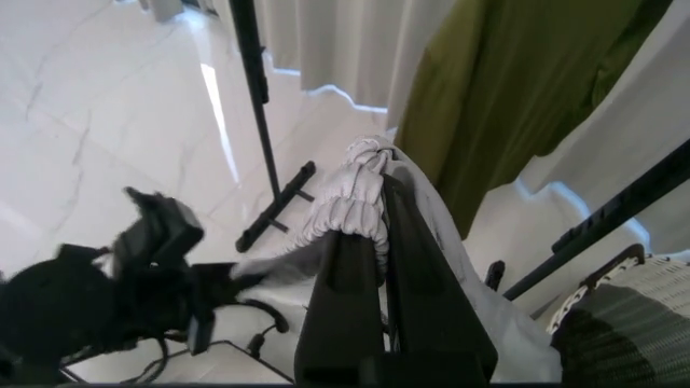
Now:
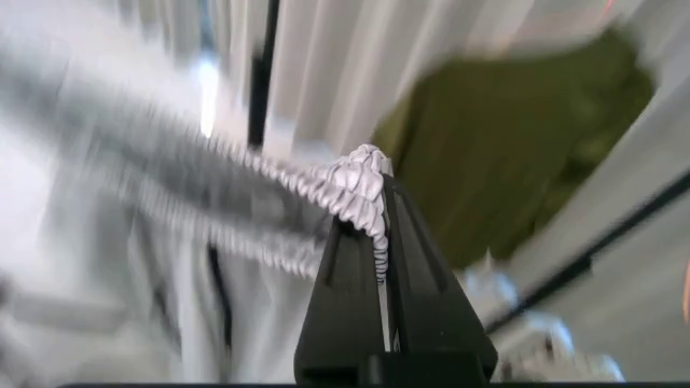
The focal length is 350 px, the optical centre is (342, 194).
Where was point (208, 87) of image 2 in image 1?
[200, 41]
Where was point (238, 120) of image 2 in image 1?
[240, 70]
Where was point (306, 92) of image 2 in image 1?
[304, 19]
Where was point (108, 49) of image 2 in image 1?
[86, 23]
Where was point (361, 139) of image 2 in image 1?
[380, 63]
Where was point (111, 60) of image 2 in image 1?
[93, 36]
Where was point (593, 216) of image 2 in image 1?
[673, 90]
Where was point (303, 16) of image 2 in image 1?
out of view
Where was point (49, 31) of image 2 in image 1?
[21, 18]
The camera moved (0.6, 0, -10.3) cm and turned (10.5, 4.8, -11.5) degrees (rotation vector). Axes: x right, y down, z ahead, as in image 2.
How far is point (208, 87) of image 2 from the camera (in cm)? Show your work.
In image 1: (200, 41)
Lens distortion: small
Corrected for the turn = (200, 41) rotated by (-10.5, -4.8, 11.5) degrees = (202, 82)
Parallax in x = 202 - 208 = -6 px, too small to triangulate
Depth: about 184.4 cm
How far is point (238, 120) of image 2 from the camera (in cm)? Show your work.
In image 1: (240, 70)
Lens distortion: small
Corrected for the turn = (240, 70) rotated by (-10.5, -4.8, 11.5) degrees = (234, 116)
Parallax in x = 234 - 238 = -4 px, too small to triangulate
Depth: about 172.3 cm
